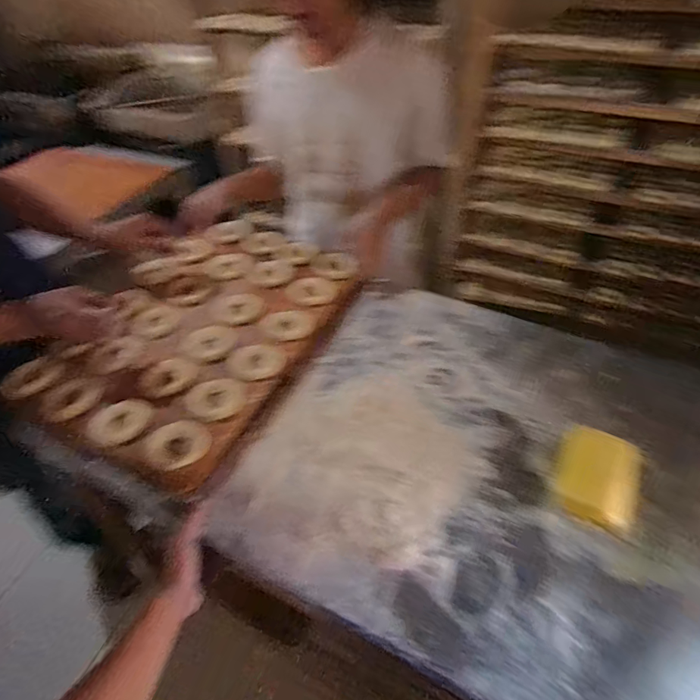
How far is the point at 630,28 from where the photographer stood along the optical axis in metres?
1.242

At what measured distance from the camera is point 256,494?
2.161ft

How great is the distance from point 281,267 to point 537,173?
109.2 centimetres

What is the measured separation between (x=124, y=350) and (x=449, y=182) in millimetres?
1207

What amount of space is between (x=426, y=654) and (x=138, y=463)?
0.475 metres

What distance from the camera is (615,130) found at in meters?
1.407

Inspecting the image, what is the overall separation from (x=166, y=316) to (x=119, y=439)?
275 mm

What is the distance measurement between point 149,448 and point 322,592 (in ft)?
1.098

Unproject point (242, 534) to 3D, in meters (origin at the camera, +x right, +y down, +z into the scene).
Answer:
(-0.148, 0.252, 0.618)

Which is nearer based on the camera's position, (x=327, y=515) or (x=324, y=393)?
(x=327, y=515)

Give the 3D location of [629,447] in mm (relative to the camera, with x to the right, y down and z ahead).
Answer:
(413, 144, 668)

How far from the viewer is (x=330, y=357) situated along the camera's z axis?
0.833 m

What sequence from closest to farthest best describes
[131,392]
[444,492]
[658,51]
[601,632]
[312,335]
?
[601,632] → [444,492] → [131,392] → [312,335] → [658,51]

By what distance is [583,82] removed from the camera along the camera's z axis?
1374mm

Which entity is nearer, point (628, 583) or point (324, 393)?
point (628, 583)

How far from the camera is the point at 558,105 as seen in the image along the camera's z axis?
1.442m

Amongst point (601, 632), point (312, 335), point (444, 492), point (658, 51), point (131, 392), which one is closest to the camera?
point (601, 632)

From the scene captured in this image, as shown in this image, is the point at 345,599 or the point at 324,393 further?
the point at 324,393

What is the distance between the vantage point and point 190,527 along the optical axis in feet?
2.054

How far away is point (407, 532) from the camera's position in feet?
2.030

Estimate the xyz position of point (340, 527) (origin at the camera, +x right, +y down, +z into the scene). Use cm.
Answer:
(-1.3, 24.8, 63.0)

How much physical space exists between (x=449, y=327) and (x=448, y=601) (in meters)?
0.504

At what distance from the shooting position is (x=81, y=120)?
157.7cm
